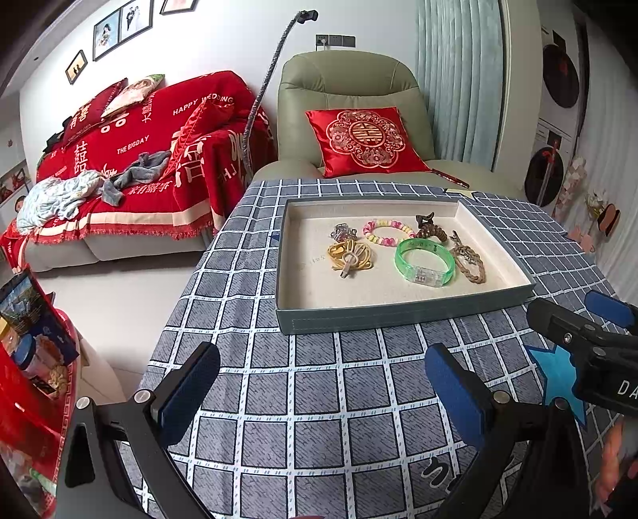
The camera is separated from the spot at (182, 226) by 81.7 centimetres.
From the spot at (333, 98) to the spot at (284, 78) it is 26.9 centimetres.
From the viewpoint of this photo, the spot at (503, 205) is 44.4 centimetres away.
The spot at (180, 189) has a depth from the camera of 73.7 centimetres.
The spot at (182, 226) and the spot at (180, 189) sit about 15.0 centimetres from each other.
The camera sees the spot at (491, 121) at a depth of 75.5 centimetres.
